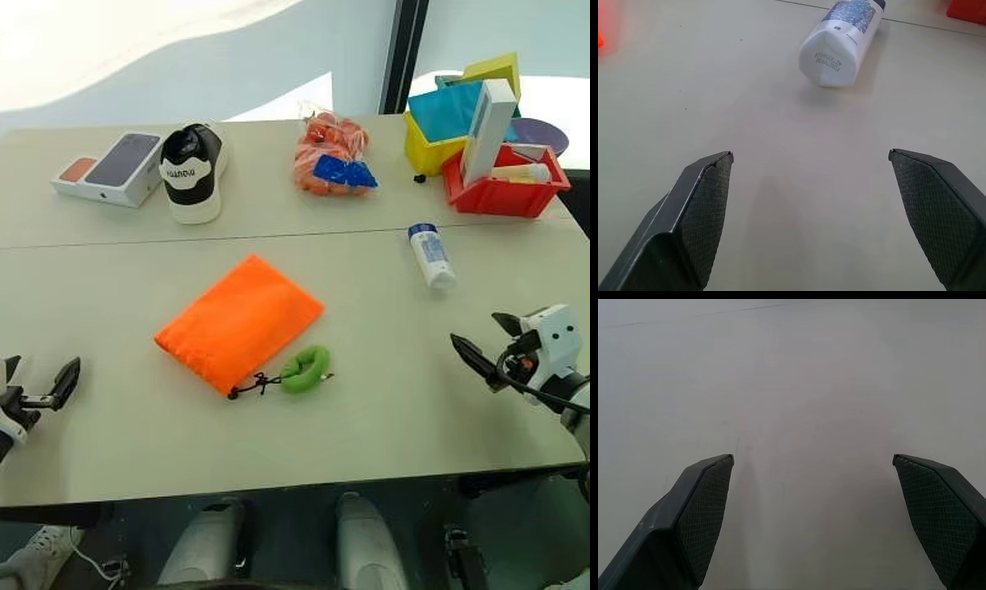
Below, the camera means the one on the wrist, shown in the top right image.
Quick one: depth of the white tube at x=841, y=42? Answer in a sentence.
The z-distance from the camera to the white tube at x=841, y=42 is 6 inches.

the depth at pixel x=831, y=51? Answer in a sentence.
The camera is separated from pixel x=831, y=51 by 6 inches.

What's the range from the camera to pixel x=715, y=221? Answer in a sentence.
Pixel x=715, y=221 appears at a camera distance of 3 inches.

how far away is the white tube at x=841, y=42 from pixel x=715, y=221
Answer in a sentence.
As the crow flies, pixel x=715, y=221 to the white tube at x=841, y=42 is 5 inches.

